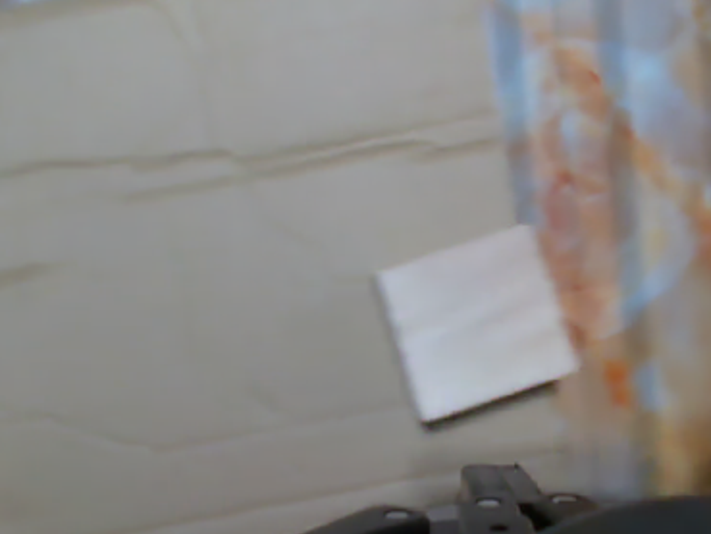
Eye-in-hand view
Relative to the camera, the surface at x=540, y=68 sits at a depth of 0.394 m.
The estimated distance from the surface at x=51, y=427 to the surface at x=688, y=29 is 0.332 m.
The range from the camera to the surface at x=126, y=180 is 0.383 m.
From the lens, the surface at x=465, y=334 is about 0.320 m away.
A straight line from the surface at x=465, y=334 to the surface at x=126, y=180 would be 0.167 m long.
